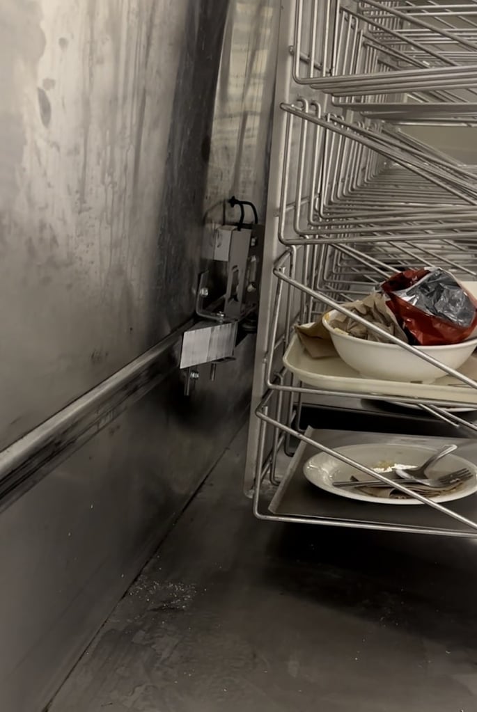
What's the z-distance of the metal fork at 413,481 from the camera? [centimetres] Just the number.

133.5

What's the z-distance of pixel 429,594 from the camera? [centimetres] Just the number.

126.4

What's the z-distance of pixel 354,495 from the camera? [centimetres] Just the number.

129.0

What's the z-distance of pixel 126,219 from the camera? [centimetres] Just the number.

113.7

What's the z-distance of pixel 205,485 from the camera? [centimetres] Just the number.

150.4

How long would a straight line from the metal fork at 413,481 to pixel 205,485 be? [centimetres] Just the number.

32.0

